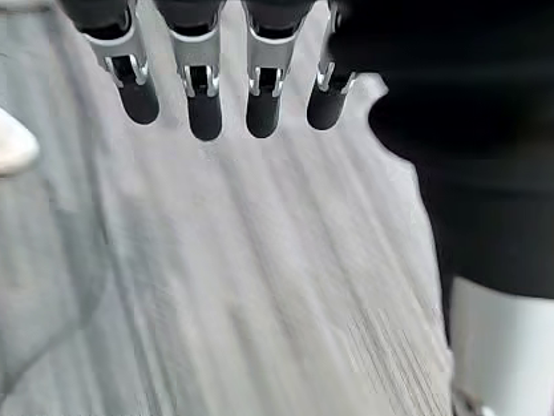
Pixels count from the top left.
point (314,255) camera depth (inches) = 23
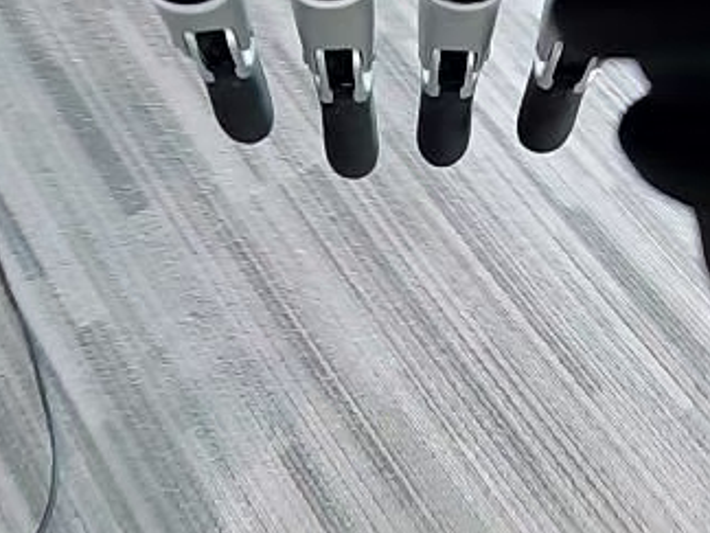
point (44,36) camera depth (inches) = 30
